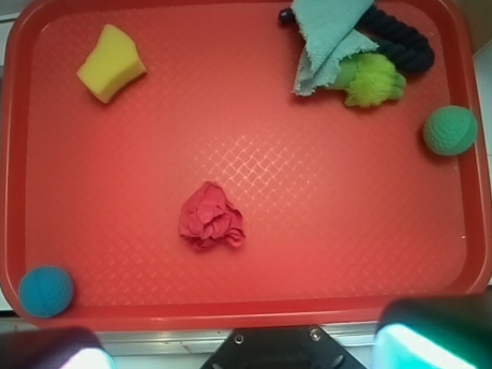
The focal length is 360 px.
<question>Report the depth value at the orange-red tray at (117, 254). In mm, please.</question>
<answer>291 mm</answer>
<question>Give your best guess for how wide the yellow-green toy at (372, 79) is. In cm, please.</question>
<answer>4.2 cm</answer>
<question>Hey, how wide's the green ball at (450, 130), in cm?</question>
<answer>4.3 cm</answer>
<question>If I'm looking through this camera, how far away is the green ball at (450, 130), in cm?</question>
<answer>27.8 cm</answer>
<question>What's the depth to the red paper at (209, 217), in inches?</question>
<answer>10.0 in</answer>
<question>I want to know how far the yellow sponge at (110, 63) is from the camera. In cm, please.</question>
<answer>27.5 cm</answer>
